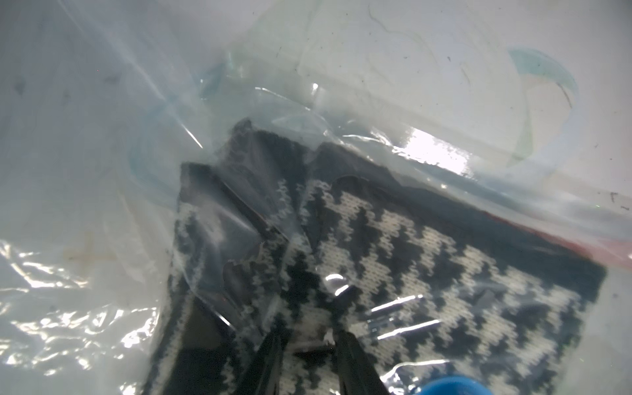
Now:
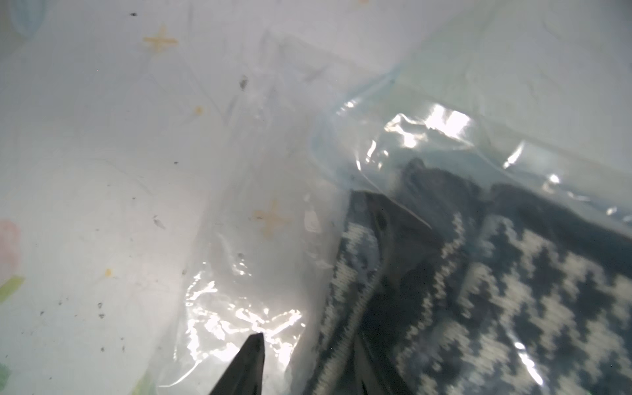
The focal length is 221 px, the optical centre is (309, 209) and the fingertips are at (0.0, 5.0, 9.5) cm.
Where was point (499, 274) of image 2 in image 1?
[315, 242]
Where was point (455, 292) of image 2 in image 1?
[280, 265]
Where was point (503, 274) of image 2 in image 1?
[319, 241]
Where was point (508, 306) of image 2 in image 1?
[326, 272]
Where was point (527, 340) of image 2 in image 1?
[346, 302]
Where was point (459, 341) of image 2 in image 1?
[282, 312]
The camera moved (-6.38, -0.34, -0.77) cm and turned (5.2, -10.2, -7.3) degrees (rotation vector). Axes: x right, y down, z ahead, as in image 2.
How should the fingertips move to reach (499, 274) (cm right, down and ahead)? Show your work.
Match in image 1: (315, 242)
Lens distortion: small
With the camera's turn undone = (315, 242) rotated by (-5.2, 10.2, 7.3) degrees = (350, 267)
Parallax in x = 350 - 499 = -149 px
Pixels from centre = 350 - 309 = 41 px
Depth = (focal length · move right - pixels from centre · move ahead) / parallax = (221 · (-6.38) - 41 · (-0.77)) / (-149) = (-1409.98 - (-31.57)) / (-149) = -1378.41 / (-149) = 9.3 cm
Right of the camera ≈ 8.0 cm
Down from the camera ≈ 2.5 cm
From the fingertips = (right, down, depth) - fingertips = (8.0, 2.5, 9.3) - (0.0, 5.0, 9.5) = (8.0, -2.5, -0.2) cm
Between the fingers? no
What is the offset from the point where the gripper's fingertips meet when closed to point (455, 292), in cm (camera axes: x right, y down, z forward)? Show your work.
Match in image 1: (280, 265)
Lens distortion: small
With the camera's turn undone = (280, 265) rotated by (-5.2, 10.2, 7.3) degrees = (311, 284)
Parallax in x = 311 - 455 = -144 px
Pixels from centre = 311 - 309 = 2 px
Depth = (focal length · move right - pixels from centre · move ahead) / parallax = (221 · (-6.38) - 2 · (-0.77)) / (-144) = (-1409.98 - (-1.54)) / (-144) = -1408.44 / (-144) = 9.8 cm
Right of the camera ≈ 6.5 cm
Down from the camera ≈ 3.4 cm
From the fingertips = (right, down, depth) - fingertips = (6.5, 3.4, 9.8) - (0.0, 5.0, 9.5) = (6.5, -1.6, 0.3) cm
Between the fingers? no
